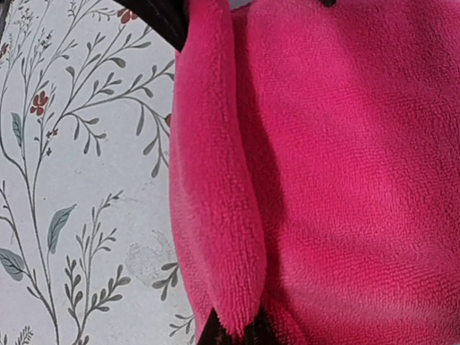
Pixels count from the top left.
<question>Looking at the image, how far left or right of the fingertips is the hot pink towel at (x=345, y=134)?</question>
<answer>Right 1.4 inches.</answer>
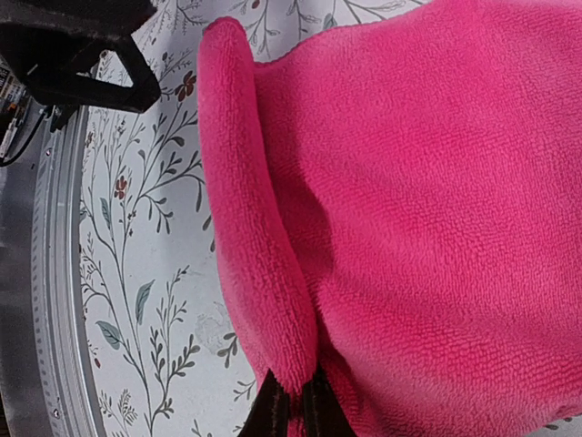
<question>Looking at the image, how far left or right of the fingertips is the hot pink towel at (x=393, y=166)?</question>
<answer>Right 1.2 inches.</answer>
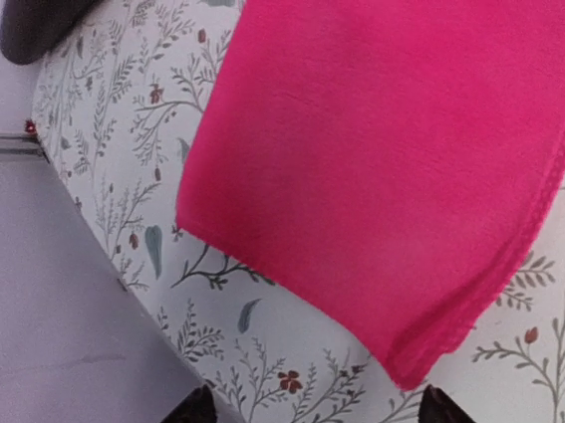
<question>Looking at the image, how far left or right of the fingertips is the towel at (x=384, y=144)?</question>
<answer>Right 1.0 inches.</answer>
